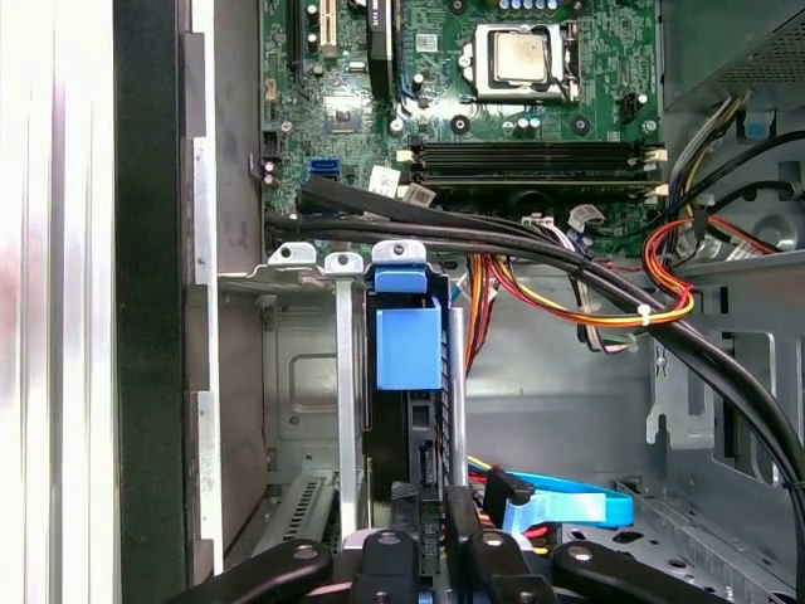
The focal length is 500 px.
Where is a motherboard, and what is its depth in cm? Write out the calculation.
Position in the image: (512, 107)
Opposite edges: (262, 117), (659, 117)
Span in the image = 659 - 262 = 397 px
Physical span: about 24.5 cm
Distance from the camera = focal length * physical span / span in the image = 500 * 24.5 / 397 = 30.9 cm
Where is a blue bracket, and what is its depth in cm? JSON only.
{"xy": [560, 500], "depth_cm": 18.8}
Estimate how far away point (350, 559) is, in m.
0.11
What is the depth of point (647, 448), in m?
0.32
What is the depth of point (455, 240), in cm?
23.4
